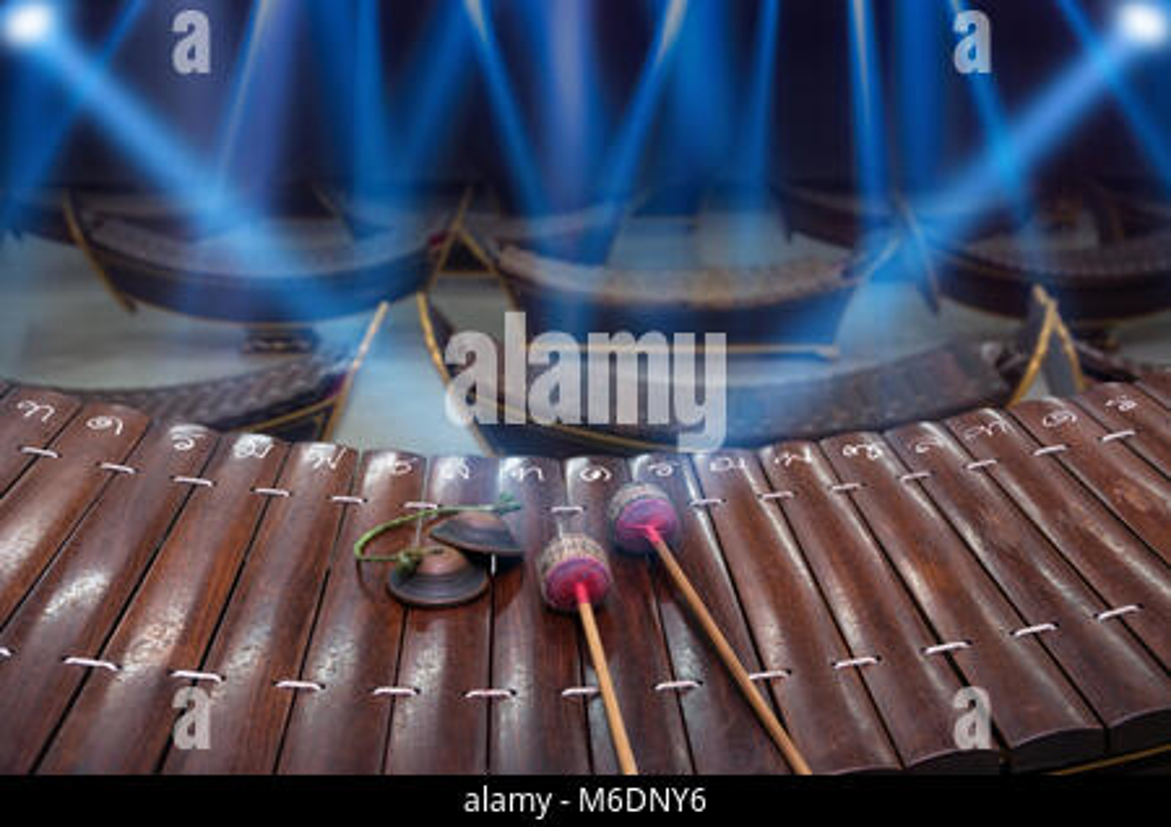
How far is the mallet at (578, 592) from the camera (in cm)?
73.9
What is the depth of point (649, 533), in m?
0.797
